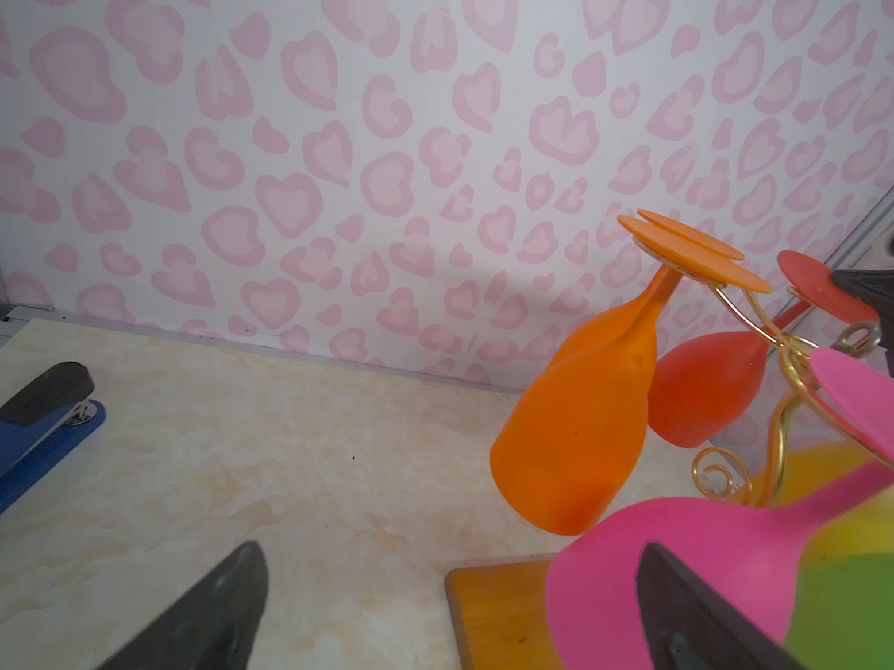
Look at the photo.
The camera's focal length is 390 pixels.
From the camera, how far is the blue stapler at pixel (46, 419)?
about 31.1 cm
Lateral offset, tool tip to the blue stapler at pixel (46, 419)?
32.1 cm left
